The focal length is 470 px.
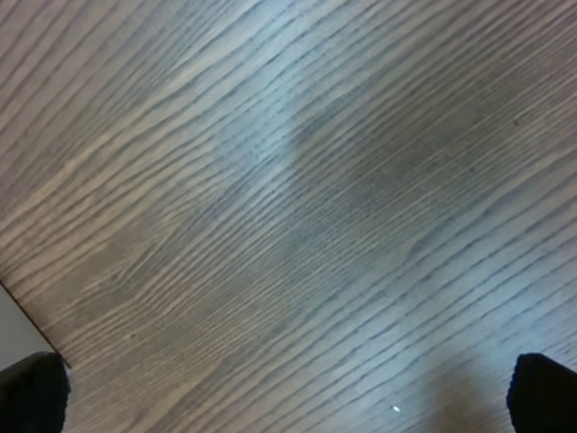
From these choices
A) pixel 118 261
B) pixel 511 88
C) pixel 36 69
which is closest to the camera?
pixel 511 88

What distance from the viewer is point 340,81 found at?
0.256 m

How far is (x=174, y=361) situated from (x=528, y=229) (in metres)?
0.244

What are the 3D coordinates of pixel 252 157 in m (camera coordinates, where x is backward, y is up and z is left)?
(-0.275, 0.035, 0.021)

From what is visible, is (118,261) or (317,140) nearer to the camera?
(317,140)

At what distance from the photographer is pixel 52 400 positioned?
0.091 m

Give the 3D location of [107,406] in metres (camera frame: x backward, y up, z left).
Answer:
(-0.344, -0.141, 0.135)

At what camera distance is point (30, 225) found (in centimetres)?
30.5

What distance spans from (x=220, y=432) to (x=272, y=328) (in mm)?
97

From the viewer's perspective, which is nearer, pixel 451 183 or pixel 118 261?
pixel 451 183

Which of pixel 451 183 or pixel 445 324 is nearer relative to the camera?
pixel 451 183

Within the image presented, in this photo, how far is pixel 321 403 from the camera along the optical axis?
1.058ft

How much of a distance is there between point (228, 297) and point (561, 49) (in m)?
0.237

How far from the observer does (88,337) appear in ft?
1.074

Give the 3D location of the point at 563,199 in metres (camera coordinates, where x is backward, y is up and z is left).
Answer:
(-0.263, 0.010, -0.154)

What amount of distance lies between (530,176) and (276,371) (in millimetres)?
200

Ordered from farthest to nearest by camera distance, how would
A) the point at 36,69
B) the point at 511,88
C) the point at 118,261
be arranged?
the point at 118,261, the point at 36,69, the point at 511,88

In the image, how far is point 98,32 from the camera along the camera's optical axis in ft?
0.860

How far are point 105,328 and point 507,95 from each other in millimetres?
293

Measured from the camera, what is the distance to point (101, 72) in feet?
0.882

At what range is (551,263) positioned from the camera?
0.275m

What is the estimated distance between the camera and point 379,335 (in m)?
0.302

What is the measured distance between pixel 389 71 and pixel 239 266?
5.79 inches
